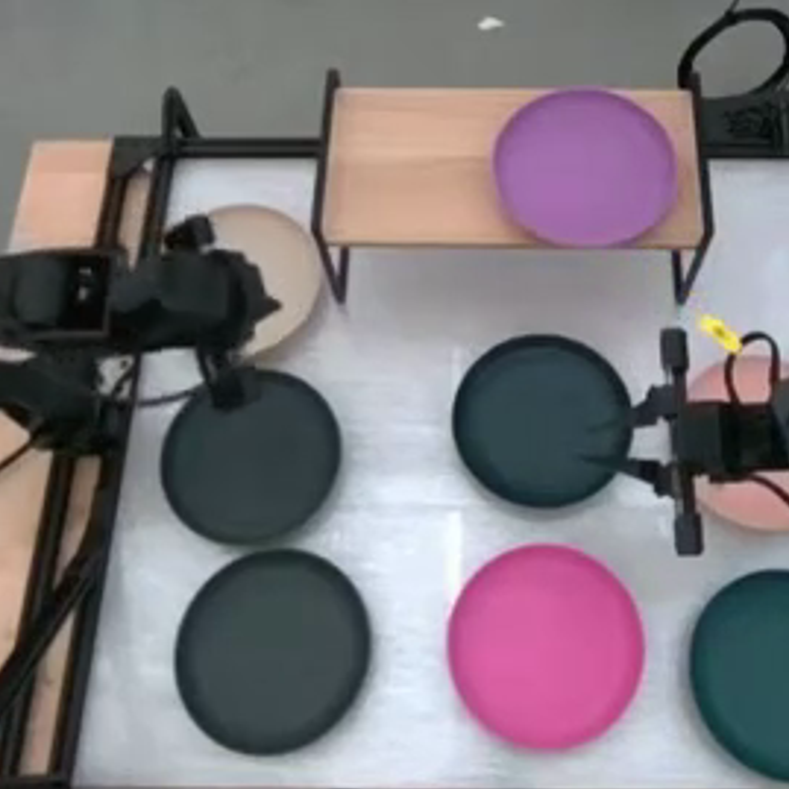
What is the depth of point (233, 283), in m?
0.814
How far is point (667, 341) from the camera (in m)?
0.752
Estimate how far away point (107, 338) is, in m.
0.729
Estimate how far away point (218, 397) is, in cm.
85.3
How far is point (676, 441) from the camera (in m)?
0.757
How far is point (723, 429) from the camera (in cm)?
67.6
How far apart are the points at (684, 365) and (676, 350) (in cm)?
1.4
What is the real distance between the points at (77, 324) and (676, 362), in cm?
47.3
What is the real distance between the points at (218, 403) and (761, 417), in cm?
47.6
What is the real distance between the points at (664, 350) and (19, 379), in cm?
60.9
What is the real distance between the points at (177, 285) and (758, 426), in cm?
46.6
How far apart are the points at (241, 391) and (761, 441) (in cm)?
45.0
